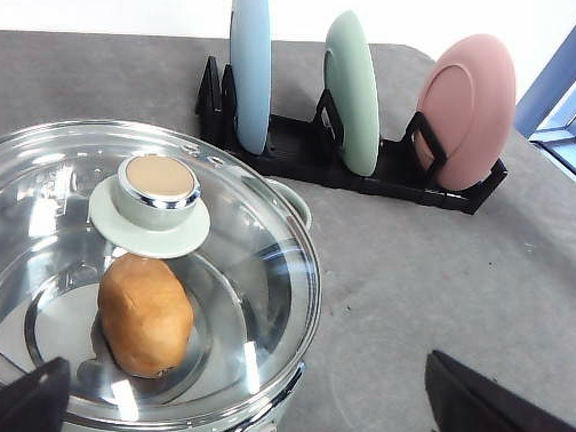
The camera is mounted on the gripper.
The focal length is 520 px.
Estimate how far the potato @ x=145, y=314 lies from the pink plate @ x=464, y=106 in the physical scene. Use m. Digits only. 0.509
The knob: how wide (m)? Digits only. 0.067
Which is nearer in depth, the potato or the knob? knob
